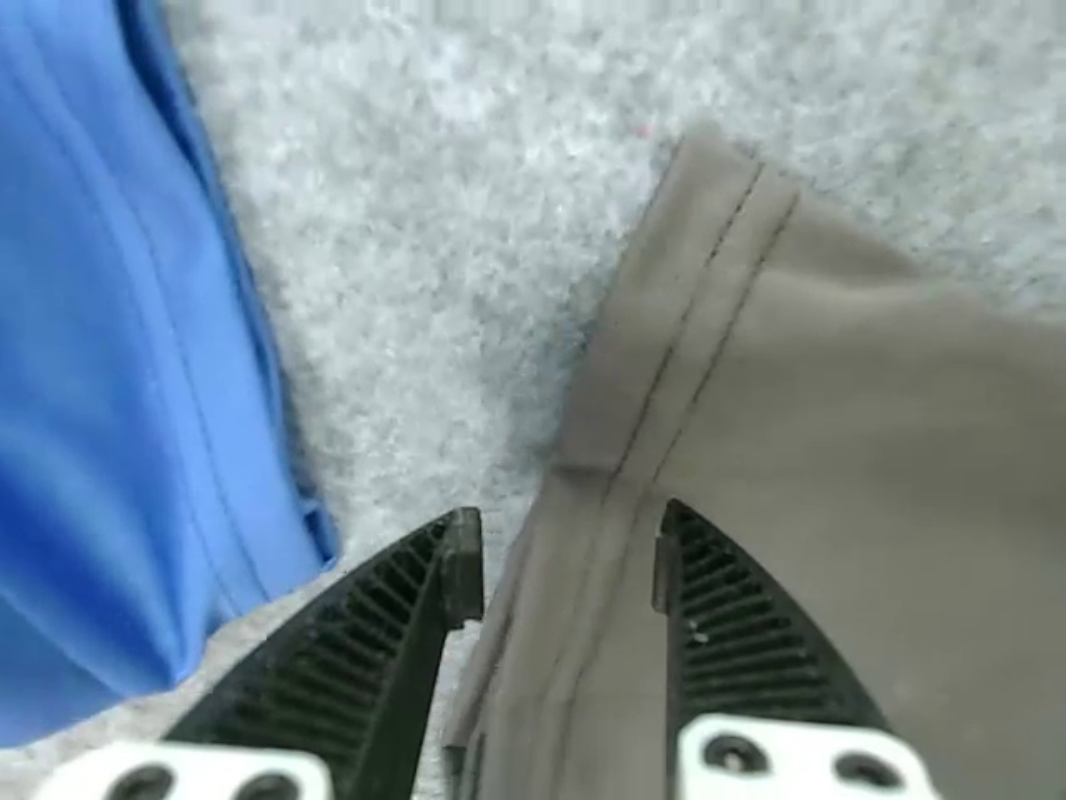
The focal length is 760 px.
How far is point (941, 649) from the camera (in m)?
0.14
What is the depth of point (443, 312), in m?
0.12
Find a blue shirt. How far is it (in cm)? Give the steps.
Position in the image: (100, 384)
Opposite edges: (169, 44), (169, 689)
Size in pixels = 689 − 44 = 645 px
Actual size ≈ 10.3 cm
Distance = focal length × actual size ÷ size in pixels = 760 × 10.3 ÷ 645 = 12.1 cm
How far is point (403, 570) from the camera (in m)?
0.11
